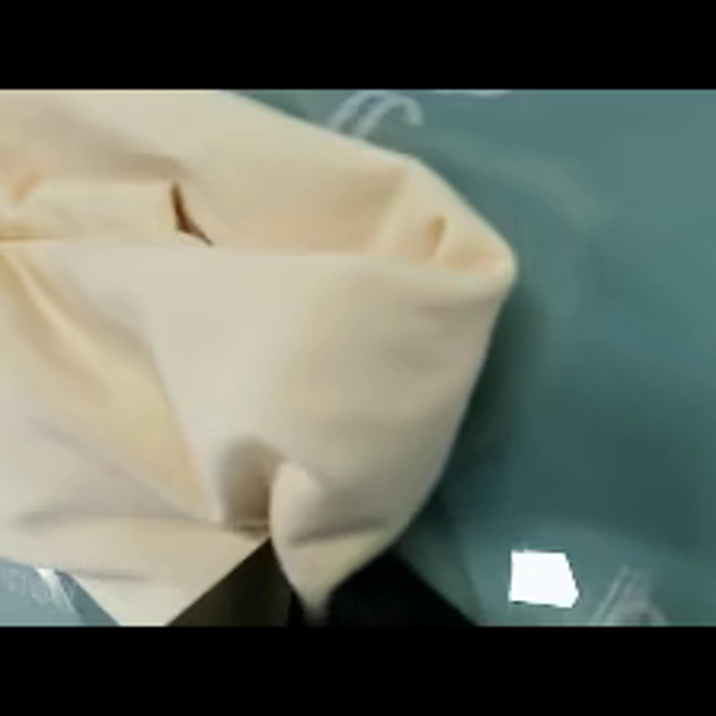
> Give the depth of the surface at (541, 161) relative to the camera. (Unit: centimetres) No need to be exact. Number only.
12
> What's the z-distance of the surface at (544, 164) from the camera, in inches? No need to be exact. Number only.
5
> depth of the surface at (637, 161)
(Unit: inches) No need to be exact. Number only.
4
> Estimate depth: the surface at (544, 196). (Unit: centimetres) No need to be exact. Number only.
12
